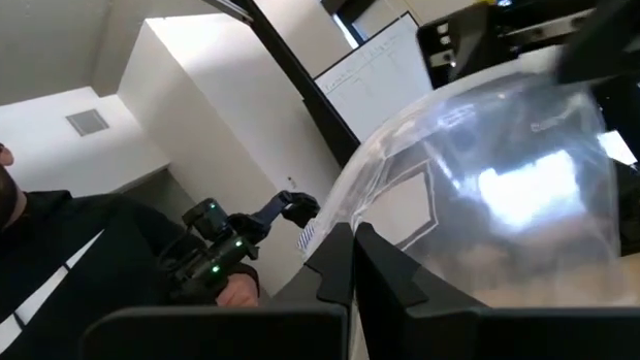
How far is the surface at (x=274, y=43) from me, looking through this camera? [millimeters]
Close to 769 millimeters.
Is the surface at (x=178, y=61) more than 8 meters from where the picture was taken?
Nope.
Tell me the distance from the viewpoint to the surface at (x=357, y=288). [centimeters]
9.0 centimeters.
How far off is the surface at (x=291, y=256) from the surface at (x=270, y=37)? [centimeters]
They're about 299.6 centimeters apart.
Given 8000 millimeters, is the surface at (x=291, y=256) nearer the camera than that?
Yep.
